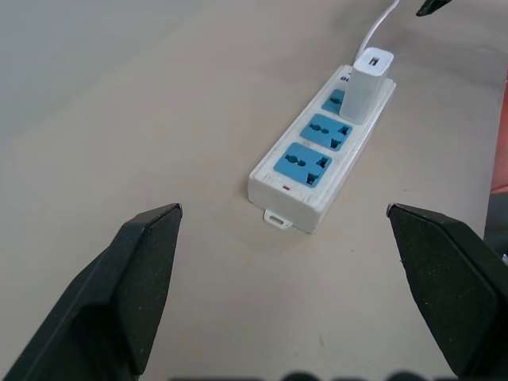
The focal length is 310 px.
> Can I get the width of the small white plastic charger block at (371,67)?
Approximately 2.4 centimeters.
> At what distance from the camera does the power strip appear?
Approximately 22.1 centimeters.
> What distance is the small white plastic charger block at (371,67) from the camera at?
Approximately 22.8 centimeters.
